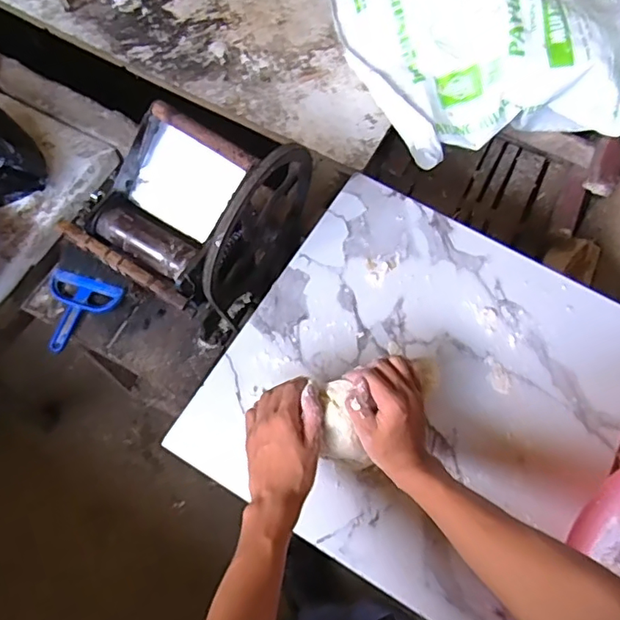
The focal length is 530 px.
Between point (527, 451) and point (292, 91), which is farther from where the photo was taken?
point (292, 91)

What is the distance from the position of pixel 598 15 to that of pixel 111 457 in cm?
160.9

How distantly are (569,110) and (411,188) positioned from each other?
37.7 centimetres

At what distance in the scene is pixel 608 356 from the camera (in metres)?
0.724

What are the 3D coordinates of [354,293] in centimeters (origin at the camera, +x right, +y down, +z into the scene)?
(6.3, -2.3, 74.9)

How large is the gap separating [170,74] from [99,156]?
0.261 m

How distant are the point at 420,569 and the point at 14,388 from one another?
1.171 m

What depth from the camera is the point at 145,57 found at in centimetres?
120.7

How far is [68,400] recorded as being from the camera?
1.450 m

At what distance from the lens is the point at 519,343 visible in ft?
2.393

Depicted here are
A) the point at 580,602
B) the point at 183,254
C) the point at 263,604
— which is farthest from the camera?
the point at 183,254

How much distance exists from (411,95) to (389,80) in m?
0.061

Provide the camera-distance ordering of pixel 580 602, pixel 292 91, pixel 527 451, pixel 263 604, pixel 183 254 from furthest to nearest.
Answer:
pixel 292 91 → pixel 183 254 → pixel 527 451 → pixel 263 604 → pixel 580 602

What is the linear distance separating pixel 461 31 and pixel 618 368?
75.3 centimetres

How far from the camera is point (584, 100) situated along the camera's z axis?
3.514 feet

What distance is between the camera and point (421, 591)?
595 mm

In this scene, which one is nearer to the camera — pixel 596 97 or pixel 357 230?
pixel 357 230

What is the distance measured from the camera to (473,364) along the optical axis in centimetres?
71.3

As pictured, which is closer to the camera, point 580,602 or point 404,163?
point 580,602

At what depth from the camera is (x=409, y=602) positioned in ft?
1.935

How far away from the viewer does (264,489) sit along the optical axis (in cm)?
52.4

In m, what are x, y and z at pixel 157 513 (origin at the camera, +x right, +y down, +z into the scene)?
(-0.435, 0.580, 1.507)

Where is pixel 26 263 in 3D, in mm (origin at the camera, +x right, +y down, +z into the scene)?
(-558, -92, 1038)
